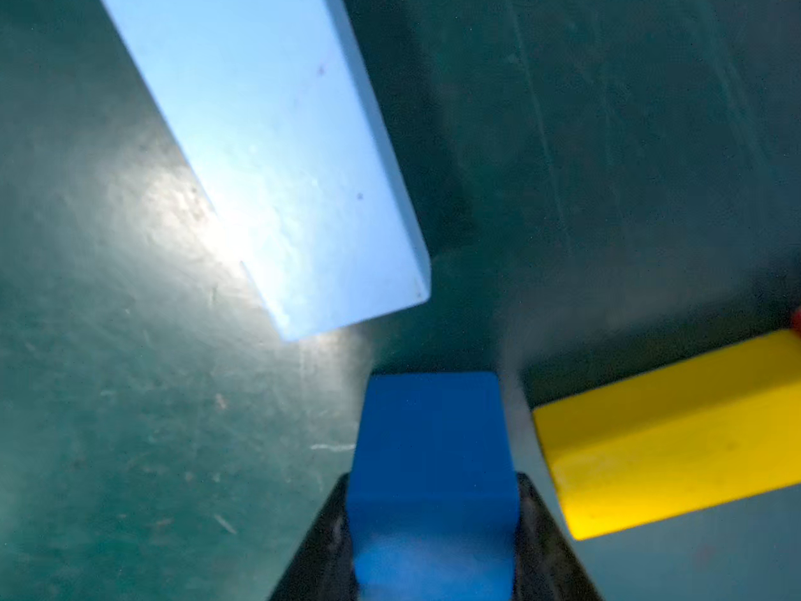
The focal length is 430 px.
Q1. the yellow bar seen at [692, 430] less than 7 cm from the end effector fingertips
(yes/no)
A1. Yes.

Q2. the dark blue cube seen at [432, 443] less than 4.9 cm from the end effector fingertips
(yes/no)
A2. Yes.

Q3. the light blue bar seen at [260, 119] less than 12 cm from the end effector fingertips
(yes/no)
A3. Yes.

